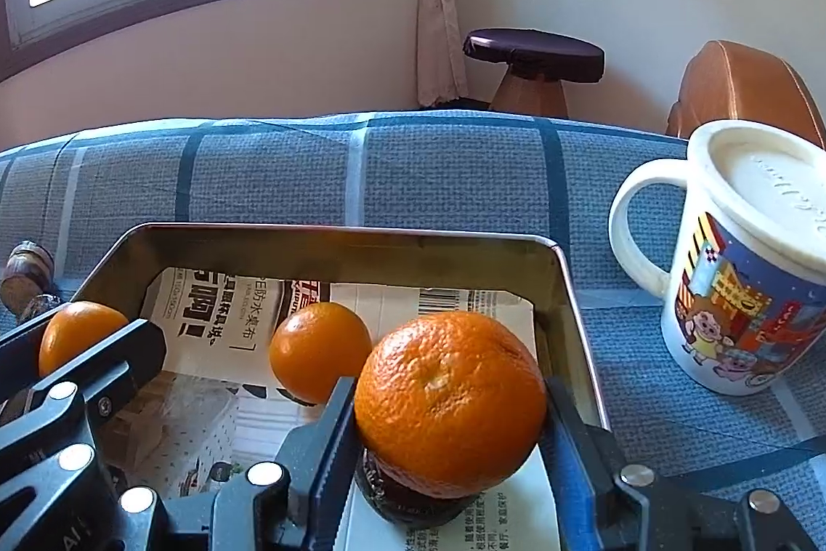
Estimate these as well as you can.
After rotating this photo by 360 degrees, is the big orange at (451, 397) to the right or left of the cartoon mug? left
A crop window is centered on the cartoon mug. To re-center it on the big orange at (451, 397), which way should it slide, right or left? left
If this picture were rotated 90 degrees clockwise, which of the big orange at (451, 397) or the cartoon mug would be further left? the big orange
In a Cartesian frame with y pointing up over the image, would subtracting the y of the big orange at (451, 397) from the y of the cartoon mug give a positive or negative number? positive
